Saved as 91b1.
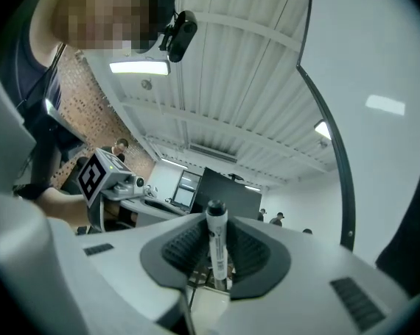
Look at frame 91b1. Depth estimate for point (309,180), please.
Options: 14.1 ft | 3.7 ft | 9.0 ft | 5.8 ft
9.0 ft
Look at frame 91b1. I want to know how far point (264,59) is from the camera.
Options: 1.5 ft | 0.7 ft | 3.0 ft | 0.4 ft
3.0 ft
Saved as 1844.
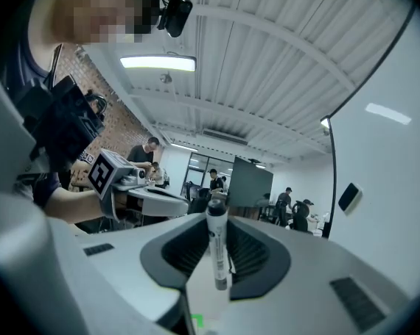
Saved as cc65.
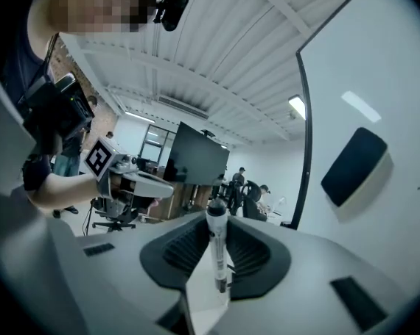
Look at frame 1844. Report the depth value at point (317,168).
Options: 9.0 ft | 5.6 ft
9.0 ft
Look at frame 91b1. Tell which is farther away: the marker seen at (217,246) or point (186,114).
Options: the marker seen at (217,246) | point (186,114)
point (186,114)
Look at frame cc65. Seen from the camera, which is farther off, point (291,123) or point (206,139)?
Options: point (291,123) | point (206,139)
point (291,123)
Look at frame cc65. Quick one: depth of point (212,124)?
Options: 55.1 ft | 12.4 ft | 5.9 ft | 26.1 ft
12.4 ft
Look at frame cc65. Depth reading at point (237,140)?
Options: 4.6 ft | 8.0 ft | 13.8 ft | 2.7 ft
13.8 ft
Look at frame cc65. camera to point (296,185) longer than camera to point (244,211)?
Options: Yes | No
Yes
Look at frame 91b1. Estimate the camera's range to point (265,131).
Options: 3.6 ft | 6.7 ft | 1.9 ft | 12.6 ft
6.7 ft
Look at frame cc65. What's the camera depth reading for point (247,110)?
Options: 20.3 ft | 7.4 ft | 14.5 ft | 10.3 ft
7.4 ft
